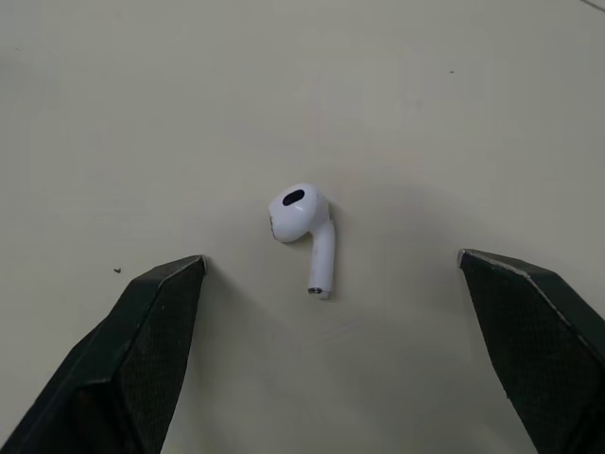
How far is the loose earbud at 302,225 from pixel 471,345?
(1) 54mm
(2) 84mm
1
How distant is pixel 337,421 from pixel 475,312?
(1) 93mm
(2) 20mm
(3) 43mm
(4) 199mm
3
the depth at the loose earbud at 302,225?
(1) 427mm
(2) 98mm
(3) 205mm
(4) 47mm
2
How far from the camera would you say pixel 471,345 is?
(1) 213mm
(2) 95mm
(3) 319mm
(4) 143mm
2
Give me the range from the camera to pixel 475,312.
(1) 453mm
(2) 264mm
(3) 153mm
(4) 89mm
4
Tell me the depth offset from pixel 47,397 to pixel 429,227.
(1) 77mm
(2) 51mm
2
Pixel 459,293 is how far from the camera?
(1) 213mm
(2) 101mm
2
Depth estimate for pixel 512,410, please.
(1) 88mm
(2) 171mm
1
